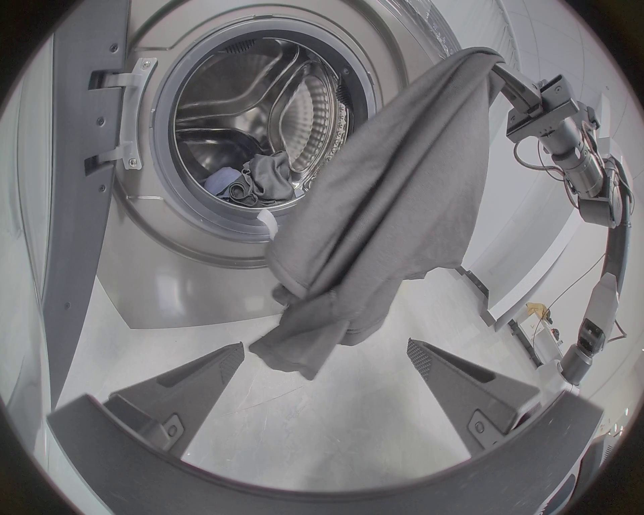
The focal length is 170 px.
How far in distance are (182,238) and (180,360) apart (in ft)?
1.016

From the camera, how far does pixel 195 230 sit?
228mm

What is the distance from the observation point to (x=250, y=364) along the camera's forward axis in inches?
15.02

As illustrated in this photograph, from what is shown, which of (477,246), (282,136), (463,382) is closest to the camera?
(463,382)

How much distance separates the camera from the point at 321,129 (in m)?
0.467

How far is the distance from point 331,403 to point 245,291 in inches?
14.64

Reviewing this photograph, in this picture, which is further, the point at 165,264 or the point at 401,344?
the point at 401,344

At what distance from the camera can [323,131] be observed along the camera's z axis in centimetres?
46.9

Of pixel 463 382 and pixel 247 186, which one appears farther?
pixel 247 186

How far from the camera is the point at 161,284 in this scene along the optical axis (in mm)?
243

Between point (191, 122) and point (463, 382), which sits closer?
point (463, 382)

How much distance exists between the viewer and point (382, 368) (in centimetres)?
52.4

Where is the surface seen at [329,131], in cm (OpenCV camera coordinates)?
(2.5, -38.0, 46.0)

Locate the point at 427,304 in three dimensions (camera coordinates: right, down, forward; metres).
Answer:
(0.668, 0.302, 0.975)

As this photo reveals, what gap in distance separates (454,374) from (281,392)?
1.473 ft

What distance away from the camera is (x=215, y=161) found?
0.400m

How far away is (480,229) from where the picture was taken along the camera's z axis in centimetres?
162.3

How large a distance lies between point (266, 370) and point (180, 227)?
0.384 m

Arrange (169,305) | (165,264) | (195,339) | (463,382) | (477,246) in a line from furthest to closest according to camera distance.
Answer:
(477,246) → (195,339) → (169,305) → (165,264) → (463,382)

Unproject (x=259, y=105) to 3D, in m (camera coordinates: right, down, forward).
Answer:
(-0.156, -0.381, 0.337)

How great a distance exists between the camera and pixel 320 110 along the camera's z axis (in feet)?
1.382

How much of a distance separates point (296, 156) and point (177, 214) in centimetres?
43.6

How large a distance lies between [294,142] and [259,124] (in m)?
0.127
